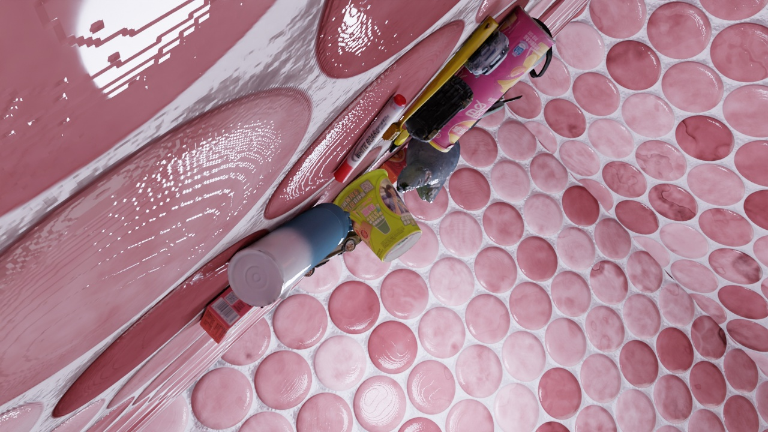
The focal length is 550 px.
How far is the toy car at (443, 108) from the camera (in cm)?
73.0
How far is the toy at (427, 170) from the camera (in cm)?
102.0
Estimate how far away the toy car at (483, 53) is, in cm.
66.5
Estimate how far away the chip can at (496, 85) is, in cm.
76.8
